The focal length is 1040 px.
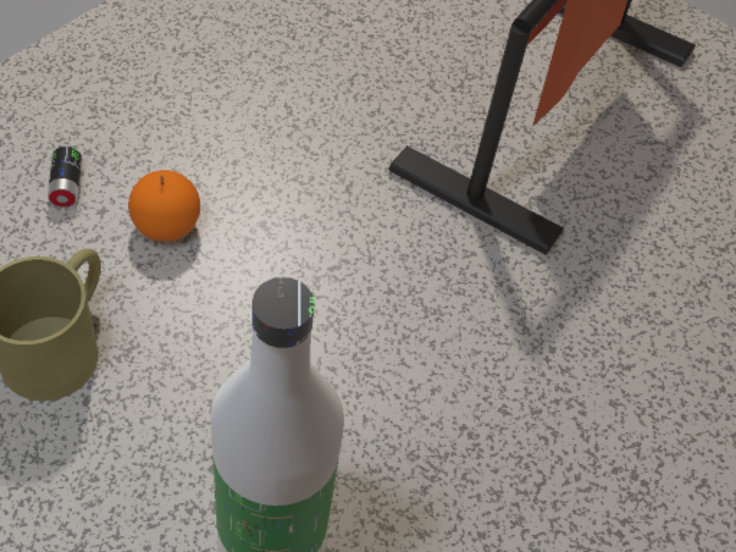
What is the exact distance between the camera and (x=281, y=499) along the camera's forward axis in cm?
58.7

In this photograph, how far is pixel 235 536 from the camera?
0.651 meters

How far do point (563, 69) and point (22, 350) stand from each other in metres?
0.508

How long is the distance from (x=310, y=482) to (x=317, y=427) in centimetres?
4.1

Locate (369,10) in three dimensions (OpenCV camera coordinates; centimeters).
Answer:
(0.1, -27.5, 107.9)

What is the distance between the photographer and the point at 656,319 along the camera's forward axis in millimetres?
882

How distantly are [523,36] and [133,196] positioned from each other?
0.336 metres

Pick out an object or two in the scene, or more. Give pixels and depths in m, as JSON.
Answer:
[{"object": "battery", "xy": [64, 176], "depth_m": 0.879}, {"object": "bottle", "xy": [275, 447], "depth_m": 0.552}, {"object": "mug", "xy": [39, 313], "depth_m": 0.813}]

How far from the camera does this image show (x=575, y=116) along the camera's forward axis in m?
1.014

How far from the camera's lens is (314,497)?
604mm

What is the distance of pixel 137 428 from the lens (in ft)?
2.544

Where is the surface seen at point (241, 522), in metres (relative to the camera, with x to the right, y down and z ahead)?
(-0.077, 0.149, 0.625)

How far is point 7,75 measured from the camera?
0.980 meters

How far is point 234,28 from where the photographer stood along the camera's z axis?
104.7 centimetres

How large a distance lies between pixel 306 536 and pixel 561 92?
48.1 centimetres
